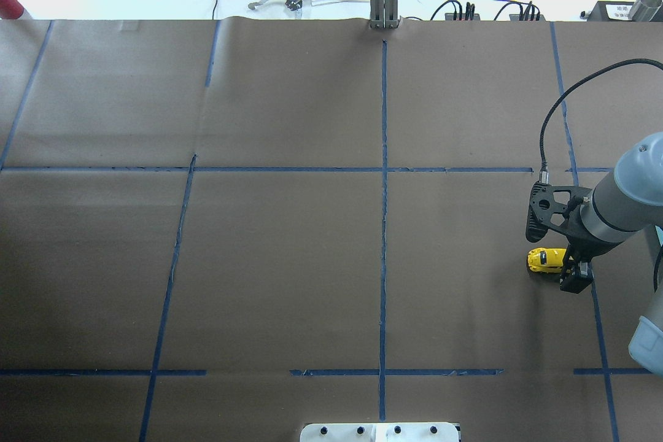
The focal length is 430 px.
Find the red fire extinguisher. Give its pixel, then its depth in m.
(8, 9), 1.142 m
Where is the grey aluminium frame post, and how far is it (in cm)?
(383, 14), 99.1 cm
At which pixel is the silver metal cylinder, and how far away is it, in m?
(641, 10), 1.079 m
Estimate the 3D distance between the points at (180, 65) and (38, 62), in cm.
32.4
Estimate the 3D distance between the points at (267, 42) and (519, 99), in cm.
60.4
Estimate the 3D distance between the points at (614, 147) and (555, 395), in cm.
53.3
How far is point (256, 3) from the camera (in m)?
1.194
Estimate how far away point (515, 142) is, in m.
0.927
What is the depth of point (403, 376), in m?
0.757
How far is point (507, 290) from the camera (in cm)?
81.4
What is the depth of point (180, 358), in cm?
76.3
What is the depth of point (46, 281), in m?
0.807
